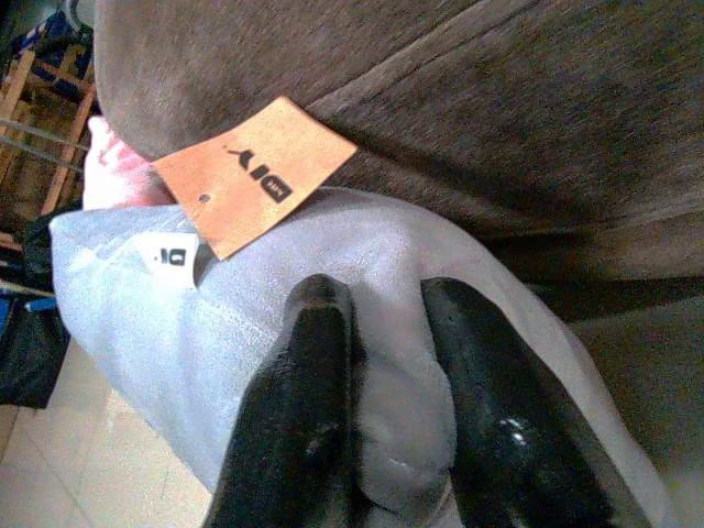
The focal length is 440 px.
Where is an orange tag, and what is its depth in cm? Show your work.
Location: (238, 182)
Opposite edges: (186, 213), (318, 123)
Apparent size = √((318 - 186)² + (213 - 123)²) = 160 px
Physical size ≈ 5.2 cm
Distance from the camera = focal length × physical size / apparent size = 440 × 5.2 / 160 = 14.3 cm
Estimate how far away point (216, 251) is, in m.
0.14
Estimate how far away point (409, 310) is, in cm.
8.4
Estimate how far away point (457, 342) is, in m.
0.07
